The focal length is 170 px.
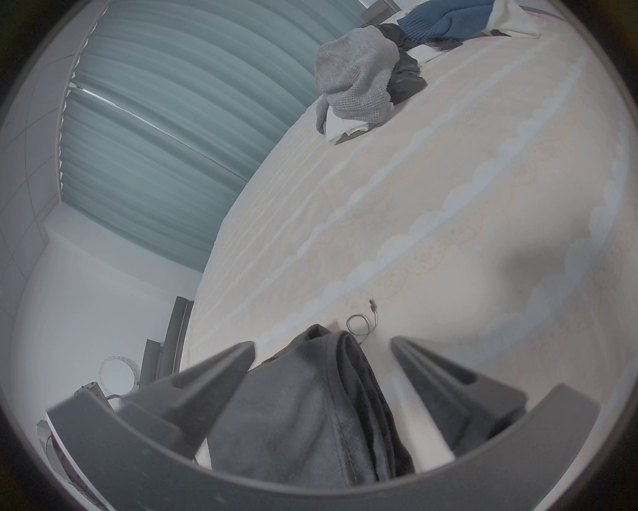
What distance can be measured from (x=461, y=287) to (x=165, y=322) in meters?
2.64

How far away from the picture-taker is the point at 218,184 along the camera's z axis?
1.39 meters

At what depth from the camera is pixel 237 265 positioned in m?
0.39

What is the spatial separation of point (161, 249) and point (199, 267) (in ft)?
1.96

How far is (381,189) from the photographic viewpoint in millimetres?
143

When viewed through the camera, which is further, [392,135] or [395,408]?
[392,135]

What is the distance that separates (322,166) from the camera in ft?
0.85

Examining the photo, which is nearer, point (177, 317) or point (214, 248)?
point (214, 248)

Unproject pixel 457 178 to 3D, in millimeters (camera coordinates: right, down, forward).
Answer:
(96, -54, 93)

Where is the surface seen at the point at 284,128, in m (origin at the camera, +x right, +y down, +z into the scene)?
(-0.266, -0.985, 1.132)

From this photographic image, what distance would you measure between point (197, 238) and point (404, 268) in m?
2.31

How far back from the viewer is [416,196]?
0.374 ft

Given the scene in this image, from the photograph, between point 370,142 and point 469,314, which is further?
point 370,142

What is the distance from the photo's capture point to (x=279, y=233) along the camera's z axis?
26.9 centimetres

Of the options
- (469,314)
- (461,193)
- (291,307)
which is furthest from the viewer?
(291,307)

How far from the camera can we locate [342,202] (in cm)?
17.8

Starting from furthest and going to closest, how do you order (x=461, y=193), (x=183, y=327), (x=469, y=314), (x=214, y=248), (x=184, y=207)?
(x=183, y=327) → (x=184, y=207) → (x=214, y=248) → (x=461, y=193) → (x=469, y=314)

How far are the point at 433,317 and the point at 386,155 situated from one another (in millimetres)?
156

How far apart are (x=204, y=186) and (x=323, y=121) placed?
5.156 feet

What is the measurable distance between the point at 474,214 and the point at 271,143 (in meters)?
1.50

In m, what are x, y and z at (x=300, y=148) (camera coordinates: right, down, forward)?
(-0.050, -0.299, 0.427)

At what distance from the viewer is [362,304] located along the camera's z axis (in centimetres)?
11.5

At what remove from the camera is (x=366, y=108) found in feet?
0.54
